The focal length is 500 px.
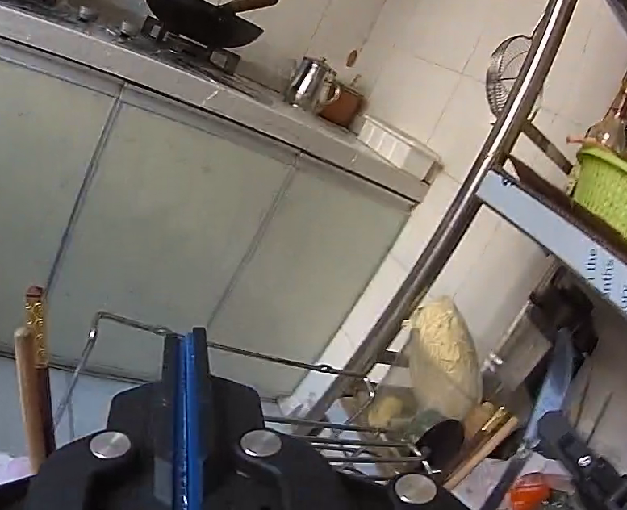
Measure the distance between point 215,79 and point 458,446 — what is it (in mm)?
775

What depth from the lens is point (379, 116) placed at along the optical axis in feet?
4.751

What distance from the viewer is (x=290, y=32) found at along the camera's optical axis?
1450 mm

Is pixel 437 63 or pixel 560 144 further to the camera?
pixel 437 63

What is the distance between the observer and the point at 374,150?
1241mm

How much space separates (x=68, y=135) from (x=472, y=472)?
865 mm

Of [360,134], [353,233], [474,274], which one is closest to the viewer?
[474,274]

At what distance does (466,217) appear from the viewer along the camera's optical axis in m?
0.656

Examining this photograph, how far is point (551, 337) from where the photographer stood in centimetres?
73.2

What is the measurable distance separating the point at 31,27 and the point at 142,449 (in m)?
0.832

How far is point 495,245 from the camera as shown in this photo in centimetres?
104.9

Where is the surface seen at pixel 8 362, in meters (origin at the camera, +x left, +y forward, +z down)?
(0.701, 0.994, 0.272)

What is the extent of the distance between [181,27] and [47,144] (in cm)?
43.7

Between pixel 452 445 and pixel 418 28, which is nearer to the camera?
pixel 452 445

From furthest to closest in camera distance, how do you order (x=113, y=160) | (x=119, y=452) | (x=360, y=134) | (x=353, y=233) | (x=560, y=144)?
(x=360, y=134) > (x=353, y=233) > (x=560, y=144) > (x=113, y=160) > (x=119, y=452)

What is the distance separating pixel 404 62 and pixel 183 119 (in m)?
0.807

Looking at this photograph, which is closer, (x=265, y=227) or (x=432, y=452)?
(x=432, y=452)

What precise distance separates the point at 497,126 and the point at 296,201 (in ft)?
1.823

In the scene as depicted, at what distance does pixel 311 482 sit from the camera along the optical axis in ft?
0.243

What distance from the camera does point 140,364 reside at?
1.166 m

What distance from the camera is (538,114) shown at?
1010mm

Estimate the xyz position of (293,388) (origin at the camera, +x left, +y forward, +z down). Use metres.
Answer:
(0.049, 1.461, 0.399)

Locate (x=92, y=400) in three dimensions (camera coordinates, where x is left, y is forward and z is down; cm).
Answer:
(51.0, 107.1, 36.0)
